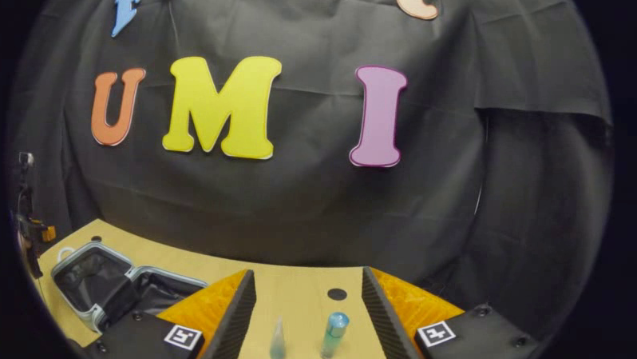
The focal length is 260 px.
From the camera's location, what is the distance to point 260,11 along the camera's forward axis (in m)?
0.661

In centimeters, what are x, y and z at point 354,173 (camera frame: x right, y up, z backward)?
(11.2, 2.3, -79.6)

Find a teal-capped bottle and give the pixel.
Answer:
(334, 335)

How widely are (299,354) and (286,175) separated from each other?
1.824ft

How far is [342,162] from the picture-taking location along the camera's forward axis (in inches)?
30.84

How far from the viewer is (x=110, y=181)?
2.355 feet

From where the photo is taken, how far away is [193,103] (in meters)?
0.702

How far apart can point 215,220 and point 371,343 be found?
624 millimetres

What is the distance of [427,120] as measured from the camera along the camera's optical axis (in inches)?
31.08

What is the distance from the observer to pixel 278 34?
688 millimetres

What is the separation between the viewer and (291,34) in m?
0.693

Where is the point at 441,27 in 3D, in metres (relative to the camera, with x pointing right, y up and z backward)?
(0.444, 0.607, -0.710)

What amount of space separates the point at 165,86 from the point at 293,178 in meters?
0.532

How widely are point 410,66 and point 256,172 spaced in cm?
61.7

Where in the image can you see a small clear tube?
(278, 341)

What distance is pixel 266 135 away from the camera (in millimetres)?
750

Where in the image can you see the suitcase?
(116, 283)
